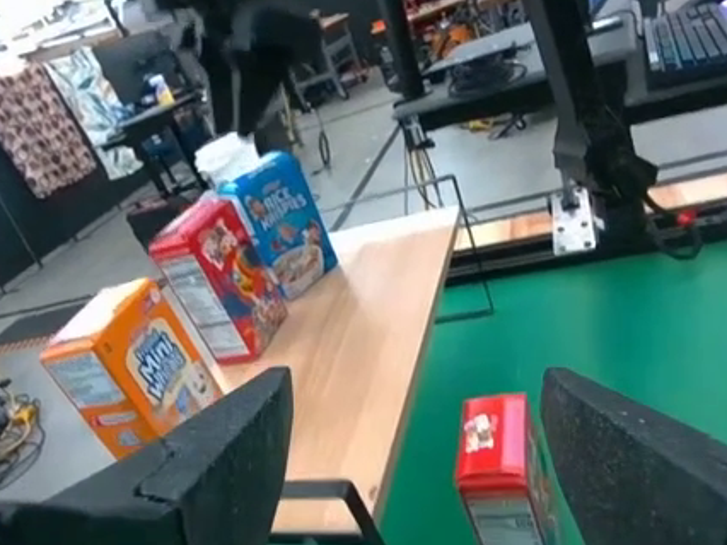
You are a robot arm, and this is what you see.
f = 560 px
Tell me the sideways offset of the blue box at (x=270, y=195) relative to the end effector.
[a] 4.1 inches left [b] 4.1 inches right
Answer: a
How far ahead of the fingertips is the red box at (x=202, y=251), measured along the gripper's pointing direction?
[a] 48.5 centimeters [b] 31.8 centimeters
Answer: b
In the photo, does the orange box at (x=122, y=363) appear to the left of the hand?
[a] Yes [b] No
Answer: a
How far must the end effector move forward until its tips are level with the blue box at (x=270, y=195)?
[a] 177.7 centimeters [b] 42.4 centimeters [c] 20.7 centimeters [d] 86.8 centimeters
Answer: b
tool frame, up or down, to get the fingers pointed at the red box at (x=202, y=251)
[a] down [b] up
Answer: a
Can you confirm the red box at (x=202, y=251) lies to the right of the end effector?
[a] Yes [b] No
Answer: b
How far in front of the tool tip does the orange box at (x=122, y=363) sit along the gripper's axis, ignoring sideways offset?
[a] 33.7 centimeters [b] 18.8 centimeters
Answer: b
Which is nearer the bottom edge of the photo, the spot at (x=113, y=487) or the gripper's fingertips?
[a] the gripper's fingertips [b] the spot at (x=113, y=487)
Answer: b
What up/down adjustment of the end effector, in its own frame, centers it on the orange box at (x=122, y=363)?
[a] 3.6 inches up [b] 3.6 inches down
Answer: b
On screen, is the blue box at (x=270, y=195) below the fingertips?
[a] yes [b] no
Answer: b
